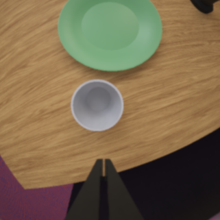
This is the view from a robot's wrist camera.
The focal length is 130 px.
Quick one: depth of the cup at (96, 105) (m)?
0.271 m
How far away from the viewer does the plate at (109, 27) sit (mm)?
234 mm
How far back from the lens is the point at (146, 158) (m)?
0.316 m
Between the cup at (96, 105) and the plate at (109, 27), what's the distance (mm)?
172 mm
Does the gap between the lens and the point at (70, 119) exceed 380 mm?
no
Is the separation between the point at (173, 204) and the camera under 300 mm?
no
